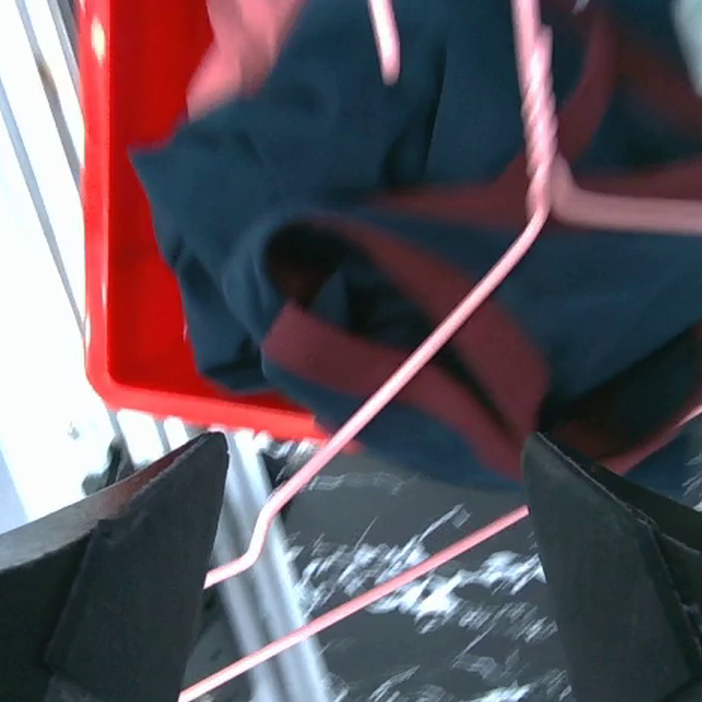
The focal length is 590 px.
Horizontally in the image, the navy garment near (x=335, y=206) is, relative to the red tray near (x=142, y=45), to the right.
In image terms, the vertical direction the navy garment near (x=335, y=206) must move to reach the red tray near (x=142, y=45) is up.
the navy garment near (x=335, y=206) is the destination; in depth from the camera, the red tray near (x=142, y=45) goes closer
